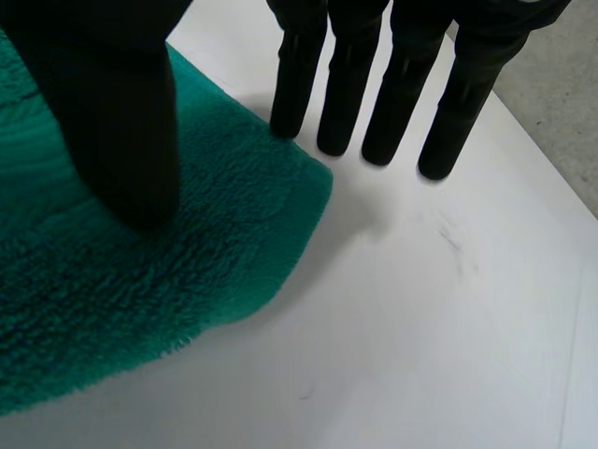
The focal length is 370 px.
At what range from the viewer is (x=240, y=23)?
0.213m

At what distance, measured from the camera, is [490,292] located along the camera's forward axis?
222mm

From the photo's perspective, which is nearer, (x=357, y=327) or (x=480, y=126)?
(x=357, y=327)

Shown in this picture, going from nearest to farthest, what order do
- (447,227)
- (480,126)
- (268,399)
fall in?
(268,399), (447,227), (480,126)

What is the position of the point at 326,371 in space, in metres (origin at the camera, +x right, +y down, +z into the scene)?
(0.011, 0.054, 0.132)

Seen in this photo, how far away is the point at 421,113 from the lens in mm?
307

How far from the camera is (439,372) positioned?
16.4cm

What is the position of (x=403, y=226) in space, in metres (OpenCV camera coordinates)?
(0.060, 0.003, 0.205)

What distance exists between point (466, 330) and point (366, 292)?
2.70 inches

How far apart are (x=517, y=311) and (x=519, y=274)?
0.037 m

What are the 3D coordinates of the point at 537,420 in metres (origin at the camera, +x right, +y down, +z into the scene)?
(0.127, 0.104, 0.191)

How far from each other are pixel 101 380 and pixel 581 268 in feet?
1.311

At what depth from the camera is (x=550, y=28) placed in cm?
45.4

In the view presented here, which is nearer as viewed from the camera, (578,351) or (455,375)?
(455,375)

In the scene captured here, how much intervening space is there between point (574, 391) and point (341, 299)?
0.604 ft

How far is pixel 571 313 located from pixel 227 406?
283 millimetres

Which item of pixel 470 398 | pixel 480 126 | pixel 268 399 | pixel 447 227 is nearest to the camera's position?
pixel 268 399

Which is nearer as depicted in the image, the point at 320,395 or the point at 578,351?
the point at 320,395

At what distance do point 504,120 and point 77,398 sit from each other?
51.6 cm

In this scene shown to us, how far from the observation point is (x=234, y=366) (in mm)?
114

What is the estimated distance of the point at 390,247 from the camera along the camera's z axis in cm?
18.9

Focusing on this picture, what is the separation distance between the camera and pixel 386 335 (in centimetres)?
15.7

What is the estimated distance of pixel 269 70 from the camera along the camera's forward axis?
0.207 m
